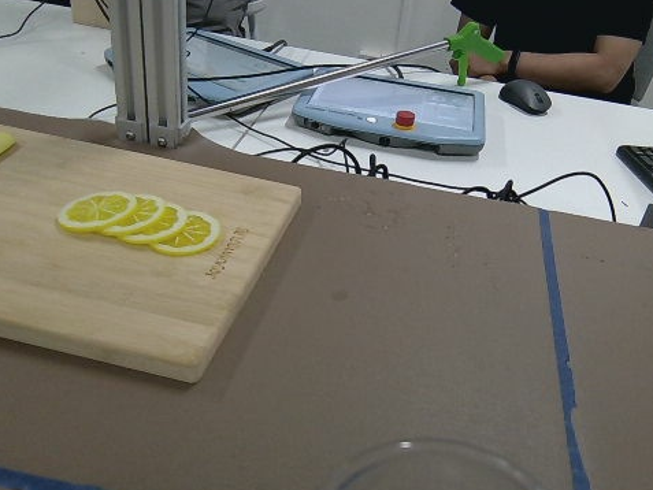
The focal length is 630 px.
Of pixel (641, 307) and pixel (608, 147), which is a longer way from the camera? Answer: Pixel (608, 147).
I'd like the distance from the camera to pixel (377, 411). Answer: Roughly 39.5 cm.
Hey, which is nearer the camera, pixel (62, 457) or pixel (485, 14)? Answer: Pixel (62, 457).
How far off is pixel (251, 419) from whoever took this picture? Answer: Roughly 38.2 cm.
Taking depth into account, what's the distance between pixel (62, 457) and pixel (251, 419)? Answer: Roughly 10.3 cm.
